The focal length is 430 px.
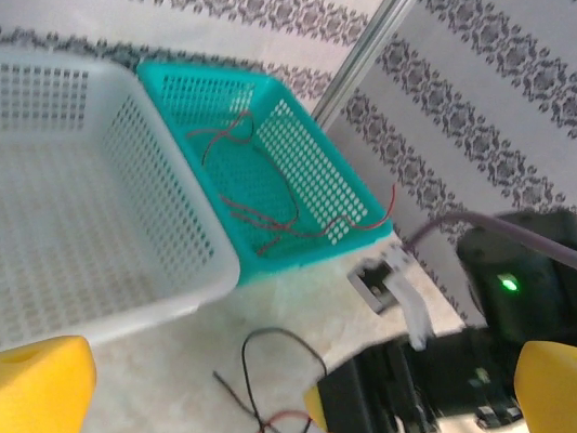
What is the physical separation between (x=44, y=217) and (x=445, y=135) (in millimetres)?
640

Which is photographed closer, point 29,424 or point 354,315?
point 29,424

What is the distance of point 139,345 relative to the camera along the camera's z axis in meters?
0.436

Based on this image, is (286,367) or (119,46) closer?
(286,367)

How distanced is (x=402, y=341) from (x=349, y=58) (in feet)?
2.261

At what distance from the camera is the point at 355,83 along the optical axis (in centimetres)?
87.9

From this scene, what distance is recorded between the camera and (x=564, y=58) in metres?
0.606

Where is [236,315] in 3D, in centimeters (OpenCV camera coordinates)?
(-6.2, 11.8, 51.3)

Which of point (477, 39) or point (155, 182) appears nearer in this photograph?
point (155, 182)

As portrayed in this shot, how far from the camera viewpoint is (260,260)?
44.1 cm

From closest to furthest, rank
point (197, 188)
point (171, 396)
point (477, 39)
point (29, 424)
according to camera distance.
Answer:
point (29, 424) → point (171, 396) → point (197, 188) → point (477, 39)

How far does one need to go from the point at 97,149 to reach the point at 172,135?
124 mm

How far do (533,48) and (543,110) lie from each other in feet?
0.323

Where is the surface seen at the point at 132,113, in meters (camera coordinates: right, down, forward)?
(-0.192, -0.128, 0.527)

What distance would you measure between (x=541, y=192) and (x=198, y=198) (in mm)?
537

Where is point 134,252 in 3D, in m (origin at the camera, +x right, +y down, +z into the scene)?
(-0.176, 0.041, 0.494)

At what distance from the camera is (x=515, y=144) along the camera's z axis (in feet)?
2.213

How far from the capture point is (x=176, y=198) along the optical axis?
0.474 meters

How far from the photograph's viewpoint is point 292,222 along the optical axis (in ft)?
2.173

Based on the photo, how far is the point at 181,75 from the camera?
0.612 meters

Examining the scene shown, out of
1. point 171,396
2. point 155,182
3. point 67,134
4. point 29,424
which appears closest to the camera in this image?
point 29,424

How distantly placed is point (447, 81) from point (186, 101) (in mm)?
452

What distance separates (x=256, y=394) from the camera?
460 mm
